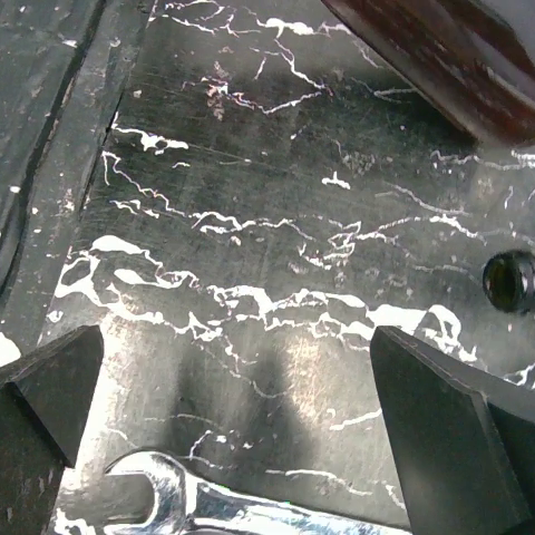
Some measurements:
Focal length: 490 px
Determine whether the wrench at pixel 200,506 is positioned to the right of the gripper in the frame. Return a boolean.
false
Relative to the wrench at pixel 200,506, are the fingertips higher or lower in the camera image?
higher
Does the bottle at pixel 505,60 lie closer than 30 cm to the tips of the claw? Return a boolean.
true
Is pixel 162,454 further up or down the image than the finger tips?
down
